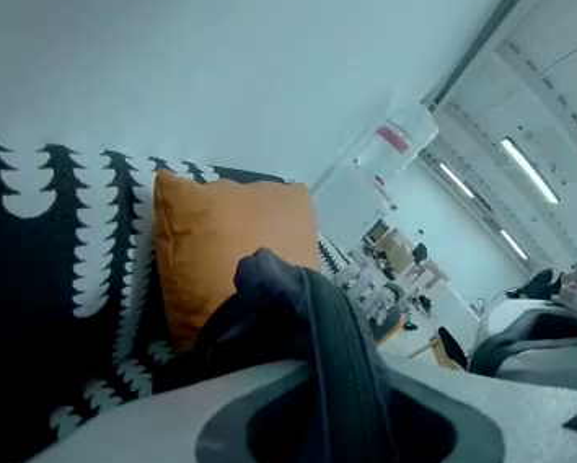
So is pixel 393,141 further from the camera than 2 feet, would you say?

yes

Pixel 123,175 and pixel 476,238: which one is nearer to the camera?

pixel 123,175

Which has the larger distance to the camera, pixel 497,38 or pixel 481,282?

pixel 481,282

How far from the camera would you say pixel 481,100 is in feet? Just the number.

8.8

